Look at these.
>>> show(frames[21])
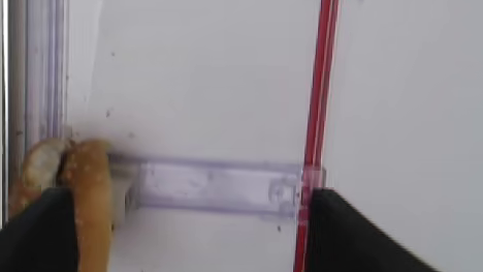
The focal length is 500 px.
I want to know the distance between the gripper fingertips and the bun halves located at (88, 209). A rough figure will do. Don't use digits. Thirteen centimetres.
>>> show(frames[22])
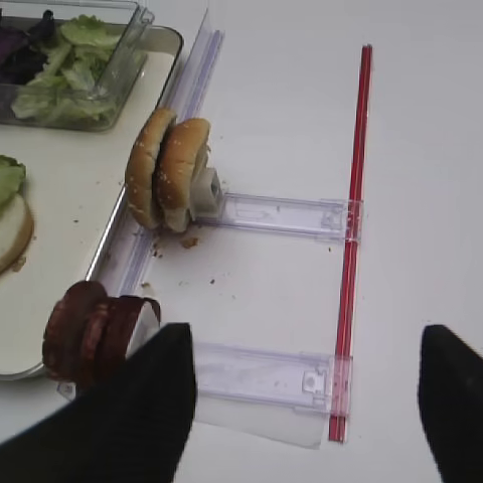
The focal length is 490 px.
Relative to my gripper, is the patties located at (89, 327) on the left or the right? Left.
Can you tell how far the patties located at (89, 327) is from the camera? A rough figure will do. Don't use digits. Twenty-nine centimetres.
